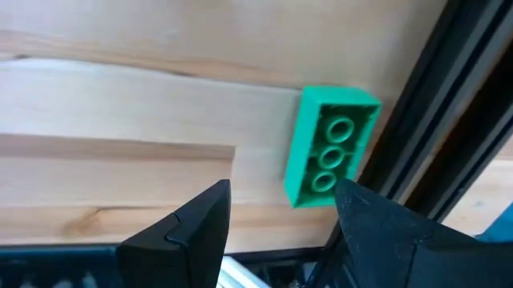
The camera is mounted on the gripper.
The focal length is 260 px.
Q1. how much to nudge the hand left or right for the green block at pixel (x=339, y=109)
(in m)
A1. Probably 0.024 m to the right.

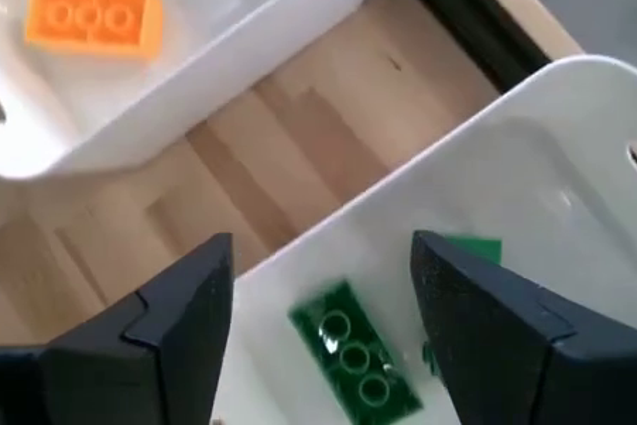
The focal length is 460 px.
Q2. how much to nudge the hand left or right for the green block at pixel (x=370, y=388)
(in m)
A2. Probably 0.029 m to the right.

